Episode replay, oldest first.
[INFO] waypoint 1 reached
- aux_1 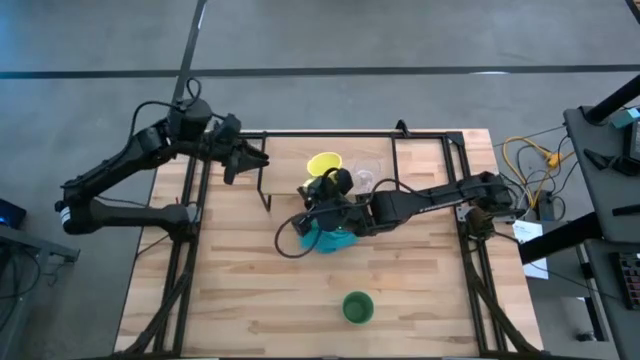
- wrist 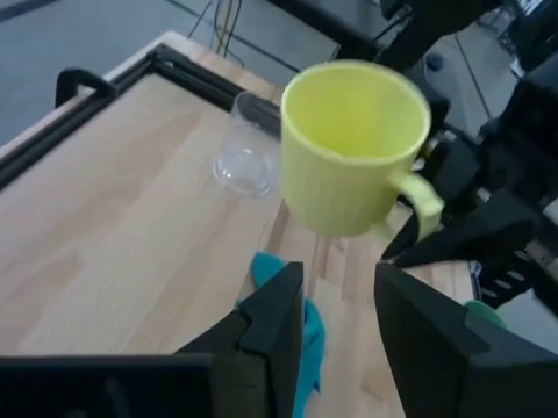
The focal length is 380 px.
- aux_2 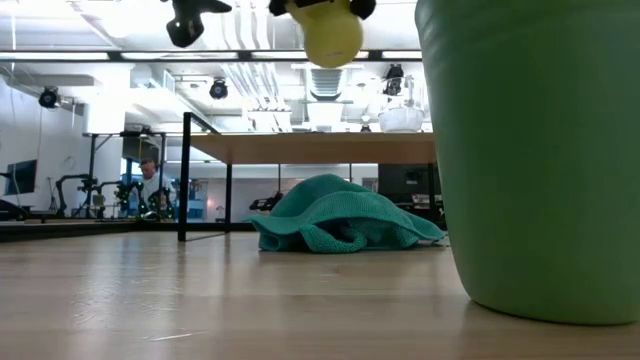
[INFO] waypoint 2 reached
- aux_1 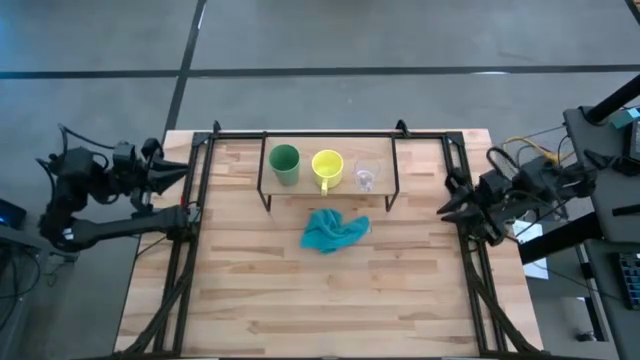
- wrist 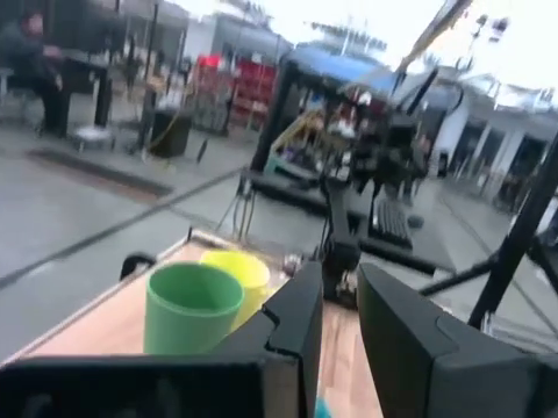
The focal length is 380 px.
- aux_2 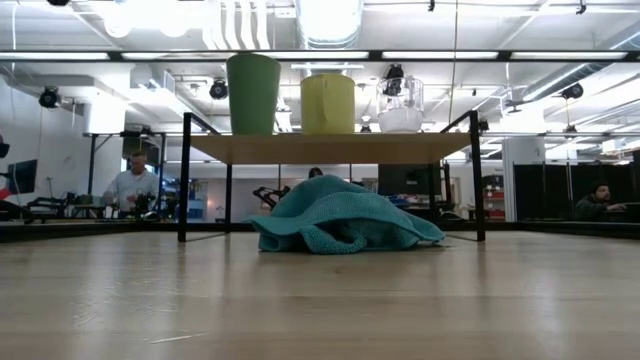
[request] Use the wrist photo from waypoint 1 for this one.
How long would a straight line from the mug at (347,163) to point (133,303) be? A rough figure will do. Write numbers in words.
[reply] One hundred ninety-one millimetres
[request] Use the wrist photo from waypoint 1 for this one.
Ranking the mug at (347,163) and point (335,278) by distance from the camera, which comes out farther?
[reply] Point (335,278)
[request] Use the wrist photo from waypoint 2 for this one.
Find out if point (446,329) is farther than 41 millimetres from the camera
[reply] Yes
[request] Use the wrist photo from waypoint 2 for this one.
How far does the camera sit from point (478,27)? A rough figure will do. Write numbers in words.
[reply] Three thousand eight hundred eighty-five millimetres
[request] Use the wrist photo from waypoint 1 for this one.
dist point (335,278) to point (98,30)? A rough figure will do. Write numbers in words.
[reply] Two thousand two hundred forty-one millimetres
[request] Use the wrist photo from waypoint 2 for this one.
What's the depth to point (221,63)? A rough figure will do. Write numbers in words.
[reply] Four thousand two hundred thirty-six millimetres
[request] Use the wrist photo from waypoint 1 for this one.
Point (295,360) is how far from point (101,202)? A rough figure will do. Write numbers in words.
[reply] Two hundred eighty-seven millimetres
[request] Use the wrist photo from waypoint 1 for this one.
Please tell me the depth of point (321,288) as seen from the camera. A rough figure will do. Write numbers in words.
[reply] Five hundred fifty-one millimetres
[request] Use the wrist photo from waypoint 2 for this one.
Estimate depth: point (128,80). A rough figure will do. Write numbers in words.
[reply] Four thousand fifty-two millimetres
